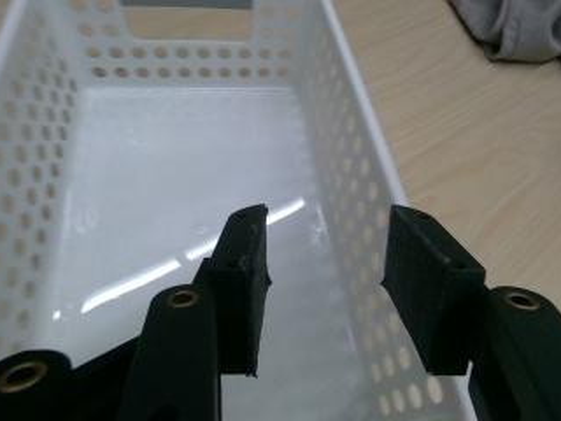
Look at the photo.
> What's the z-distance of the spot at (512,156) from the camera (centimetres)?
approximately 28.6 centimetres
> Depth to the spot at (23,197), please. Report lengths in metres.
approximately 0.184 metres
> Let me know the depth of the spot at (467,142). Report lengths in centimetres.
approximately 28.9 centimetres
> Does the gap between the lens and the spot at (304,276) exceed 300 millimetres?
no
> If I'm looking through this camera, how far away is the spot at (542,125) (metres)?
approximately 0.310 metres
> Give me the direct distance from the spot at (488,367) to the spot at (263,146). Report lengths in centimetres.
approximately 21.6 centimetres
